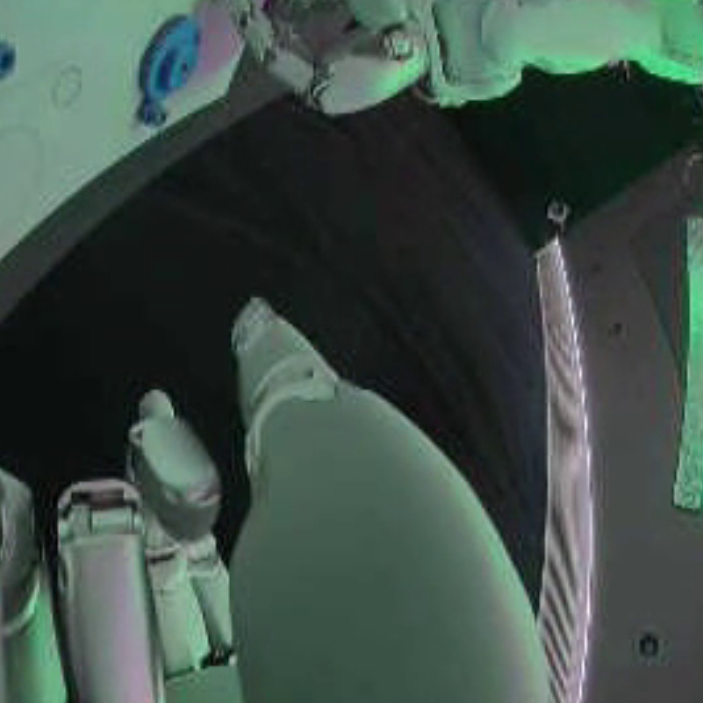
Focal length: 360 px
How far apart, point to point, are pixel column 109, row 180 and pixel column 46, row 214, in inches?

roughly 3.2 in

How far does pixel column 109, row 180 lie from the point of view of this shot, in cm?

Roughly 27.2 cm.

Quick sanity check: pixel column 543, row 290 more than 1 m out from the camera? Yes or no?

Yes.

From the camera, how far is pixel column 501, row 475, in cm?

It's 146.9 cm away.

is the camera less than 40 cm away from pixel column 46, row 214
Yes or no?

Yes.

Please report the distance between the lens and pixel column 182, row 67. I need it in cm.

Roughly 24.5 cm.

